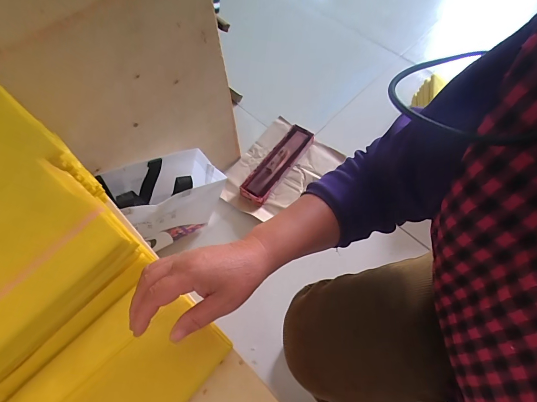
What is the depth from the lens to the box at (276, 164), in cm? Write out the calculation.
Opposite edges: (305, 129), (248, 199)
Physical size across the view ≈ 27.8 cm
Apparent size = √((305 - 248)² + (199 - 129)²) = 90 px
Focal length ≈ 310 px
Distance from the camera = focal length × physical size / apparent size = 310 × 27.8 / 90 = 95.8 cm
